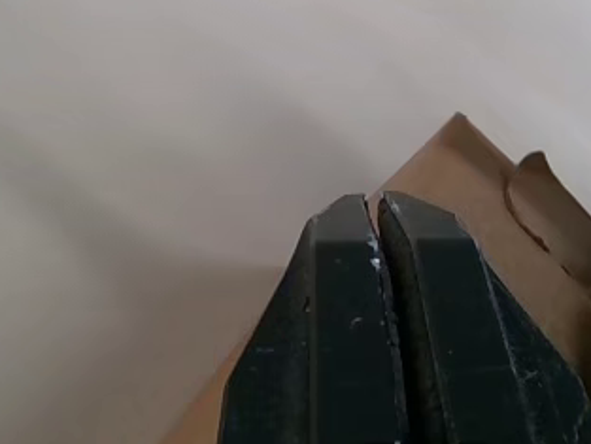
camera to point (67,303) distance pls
approximately 14.1 cm
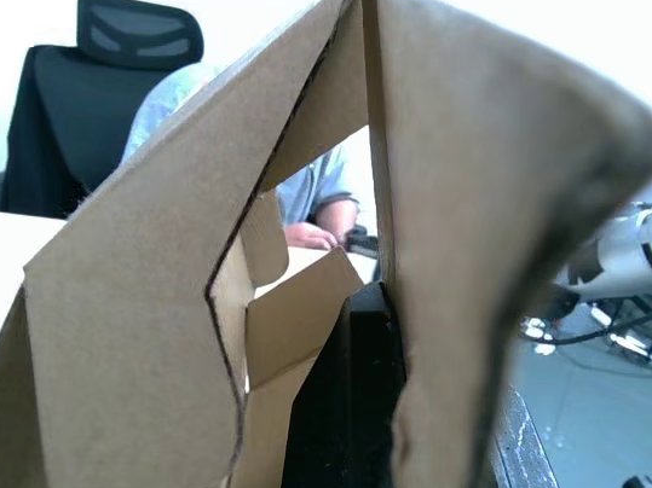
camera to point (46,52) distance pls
approximately 93.9 cm
